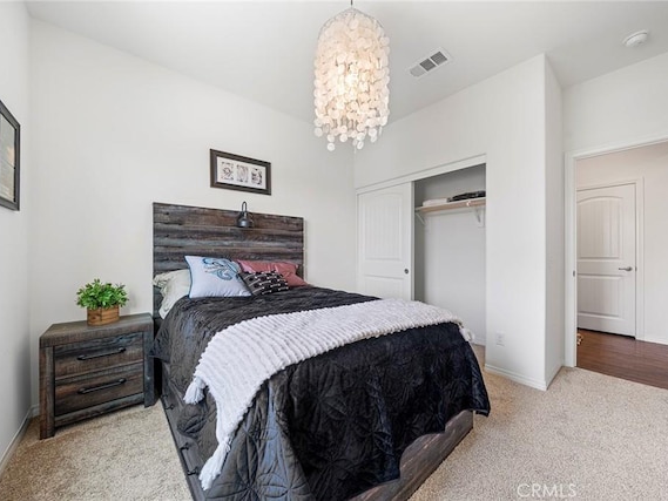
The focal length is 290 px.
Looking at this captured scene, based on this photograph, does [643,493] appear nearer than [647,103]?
Yes

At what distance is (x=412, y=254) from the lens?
354 cm

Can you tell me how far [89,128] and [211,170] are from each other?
2.97 ft

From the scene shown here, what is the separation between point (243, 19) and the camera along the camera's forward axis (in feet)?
6.89

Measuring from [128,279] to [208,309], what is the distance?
3.70ft

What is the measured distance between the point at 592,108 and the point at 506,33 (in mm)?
1245

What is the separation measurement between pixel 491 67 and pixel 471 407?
2728 millimetres

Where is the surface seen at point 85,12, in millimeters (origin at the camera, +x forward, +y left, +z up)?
(2092, 1697, 1630)

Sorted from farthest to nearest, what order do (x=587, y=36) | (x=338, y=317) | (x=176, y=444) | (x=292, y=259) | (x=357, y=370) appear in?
(x=292, y=259) → (x=587, y=36) → (x=176, y=444) → (x=338, y=317) → (x=357, y=370)

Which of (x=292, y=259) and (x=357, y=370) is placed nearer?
(x=357, y=370)

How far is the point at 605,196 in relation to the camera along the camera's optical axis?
12.5 ft

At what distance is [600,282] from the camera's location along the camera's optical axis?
12.7 feet

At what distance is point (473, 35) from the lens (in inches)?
85.8

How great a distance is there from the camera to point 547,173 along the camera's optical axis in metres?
2.34

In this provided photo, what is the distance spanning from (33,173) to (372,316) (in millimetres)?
2503

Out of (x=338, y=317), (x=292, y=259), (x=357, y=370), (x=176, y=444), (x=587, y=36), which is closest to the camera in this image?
(x=357, y=370)

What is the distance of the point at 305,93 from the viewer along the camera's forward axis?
305cm

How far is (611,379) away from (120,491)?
3.48 metres

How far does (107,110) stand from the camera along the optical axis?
2.40 m

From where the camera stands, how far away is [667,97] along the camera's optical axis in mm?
2234

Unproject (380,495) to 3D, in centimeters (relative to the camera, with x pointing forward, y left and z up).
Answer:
(118, -19, -99)

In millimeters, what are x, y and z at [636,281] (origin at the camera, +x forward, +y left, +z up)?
(3566, -3851, -390)
